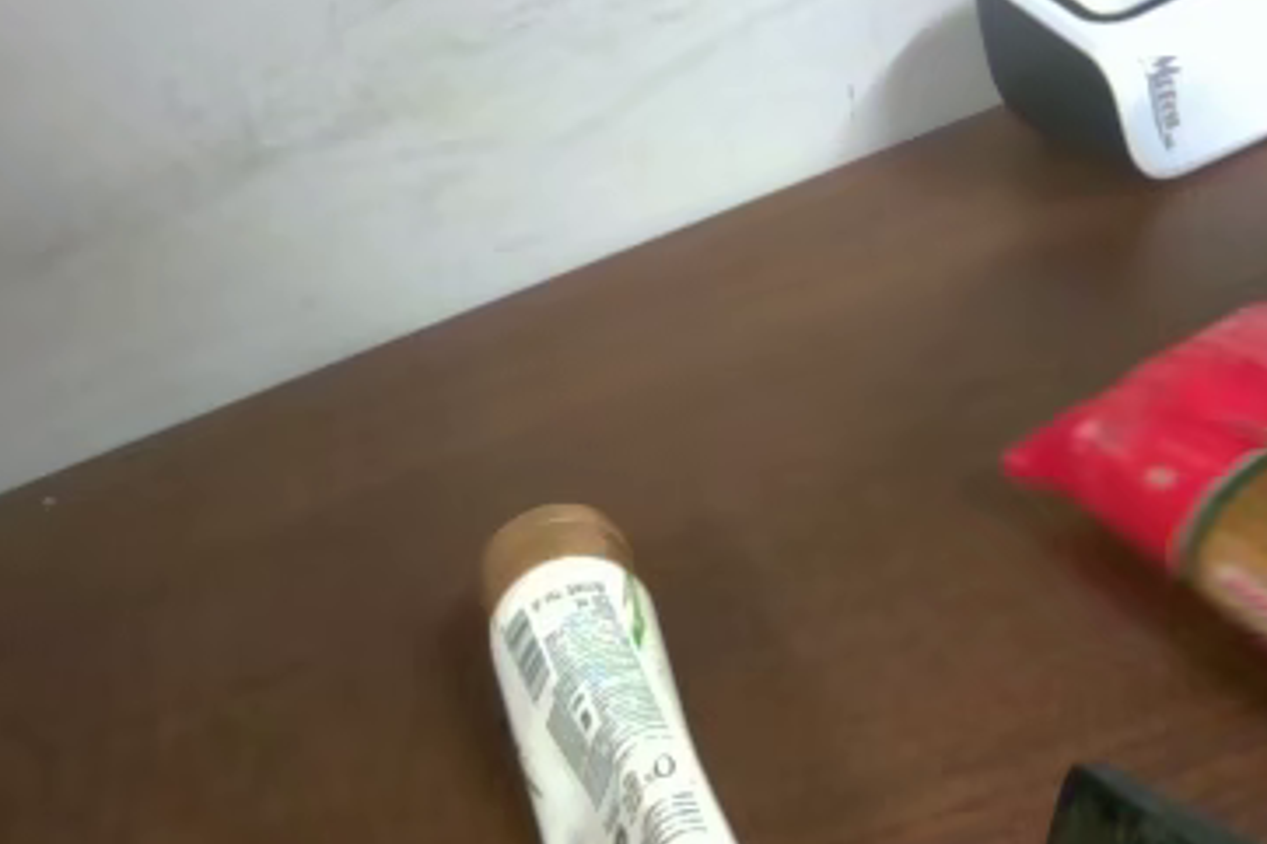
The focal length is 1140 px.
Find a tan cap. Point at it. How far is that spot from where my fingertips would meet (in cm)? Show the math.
Where the fingertips would meet: pixel (488, 839), depth ≈ 9.5 cm
Tan cap: pixel (551, 534), depth ≈ 33.3 cm
Forward = object depth − fingertip depth = 33.3 − 9.5 = 23.8 cm
Right of the fingertips ≈ 1.6 cm
Down from the fingertips ≈ -0.6 cm
Distance = √(forward² + right² + down²) = √(23.8² + 1.6² + (-0.6)²) = 23.9 cm
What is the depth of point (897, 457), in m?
0.383
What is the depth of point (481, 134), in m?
0.585
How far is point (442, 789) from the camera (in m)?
0.342
